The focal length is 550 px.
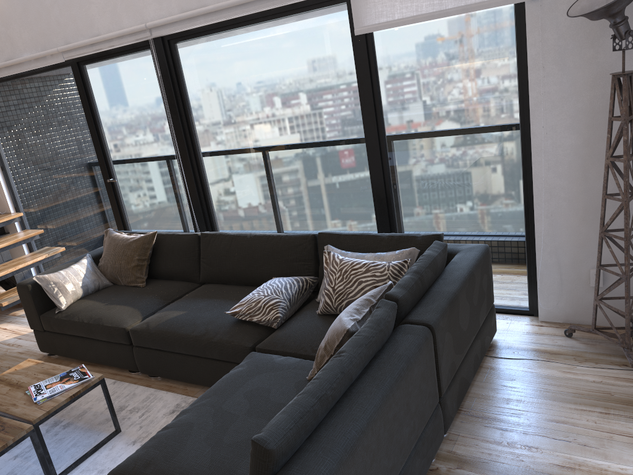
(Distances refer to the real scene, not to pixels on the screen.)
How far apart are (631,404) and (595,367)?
0.32 meters

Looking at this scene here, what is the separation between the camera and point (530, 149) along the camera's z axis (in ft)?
9.97

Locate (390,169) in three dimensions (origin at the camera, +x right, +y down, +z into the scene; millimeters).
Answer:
(481, -491, 3536)

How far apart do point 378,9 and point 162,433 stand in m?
2.49

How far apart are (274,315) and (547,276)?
5.25 feet

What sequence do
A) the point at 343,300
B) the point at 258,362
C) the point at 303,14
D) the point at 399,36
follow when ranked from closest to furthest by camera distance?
1. the point at 258,362
2. the point at 343,300
3. the point at 399,36
4. the point at 303,14

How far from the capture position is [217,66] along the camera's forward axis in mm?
3923

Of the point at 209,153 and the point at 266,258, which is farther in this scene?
the point at 209,153

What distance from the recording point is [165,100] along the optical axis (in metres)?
4.13

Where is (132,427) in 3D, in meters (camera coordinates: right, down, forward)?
(-0.98, 0.97, 2.93)

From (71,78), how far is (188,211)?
1548 mm

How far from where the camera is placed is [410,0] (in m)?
3.02

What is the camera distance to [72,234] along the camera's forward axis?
5.47 meters

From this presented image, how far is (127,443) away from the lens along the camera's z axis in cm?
280

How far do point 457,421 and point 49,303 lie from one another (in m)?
2.90

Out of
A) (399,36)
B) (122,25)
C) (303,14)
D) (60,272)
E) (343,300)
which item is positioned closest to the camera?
(343,300)

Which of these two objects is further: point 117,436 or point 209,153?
point 209,153

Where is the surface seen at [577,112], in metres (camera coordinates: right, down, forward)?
(1.34, -0.68, 2.82)

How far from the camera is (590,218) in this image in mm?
2961

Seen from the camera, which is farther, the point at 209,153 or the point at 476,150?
the point at 209,153

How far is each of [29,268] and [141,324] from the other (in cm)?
258

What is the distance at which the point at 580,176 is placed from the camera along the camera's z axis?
292cm

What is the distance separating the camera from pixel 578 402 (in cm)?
253
